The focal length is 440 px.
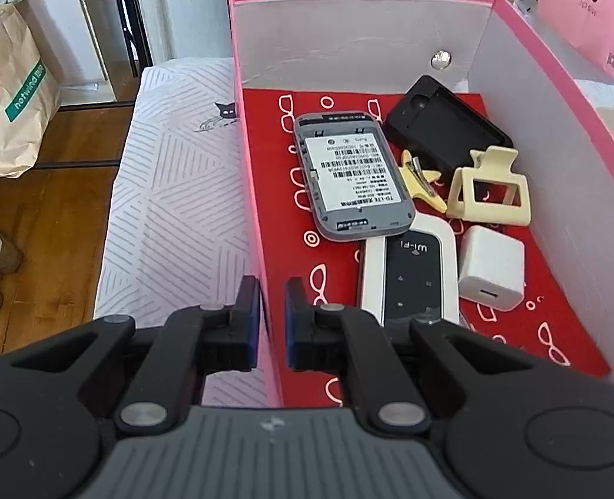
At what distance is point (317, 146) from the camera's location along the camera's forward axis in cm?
27.7

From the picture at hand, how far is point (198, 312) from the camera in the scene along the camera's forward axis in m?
0.10

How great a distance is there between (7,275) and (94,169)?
39.0 cm

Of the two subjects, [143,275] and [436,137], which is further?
[436,137]

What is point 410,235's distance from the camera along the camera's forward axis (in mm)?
259

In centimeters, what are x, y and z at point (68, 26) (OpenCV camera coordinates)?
(-64.3, -58.9, 94.8)

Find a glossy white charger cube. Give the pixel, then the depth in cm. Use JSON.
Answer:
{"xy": [491, 268], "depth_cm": 25.0}

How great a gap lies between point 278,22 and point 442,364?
0.27 metres

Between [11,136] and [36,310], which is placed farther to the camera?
[36,310]

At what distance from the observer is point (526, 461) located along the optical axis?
0.172 feet

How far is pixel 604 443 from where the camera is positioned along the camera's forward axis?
0.05m

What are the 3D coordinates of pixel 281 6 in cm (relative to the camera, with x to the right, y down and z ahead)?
(-1.5, -16.3, 26.5)

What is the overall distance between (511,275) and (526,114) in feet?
0.39

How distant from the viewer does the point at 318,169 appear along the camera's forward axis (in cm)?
26.7

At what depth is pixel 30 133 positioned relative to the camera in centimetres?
86.0

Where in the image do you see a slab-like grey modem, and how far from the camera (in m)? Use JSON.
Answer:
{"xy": [352, 175], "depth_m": 0.269}

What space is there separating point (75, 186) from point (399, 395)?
3.995ft

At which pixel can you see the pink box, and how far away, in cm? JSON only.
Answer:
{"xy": [605, 152], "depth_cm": 21.0}

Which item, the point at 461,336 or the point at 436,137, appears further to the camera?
the point at 436,137

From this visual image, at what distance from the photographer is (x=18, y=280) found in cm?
94.1
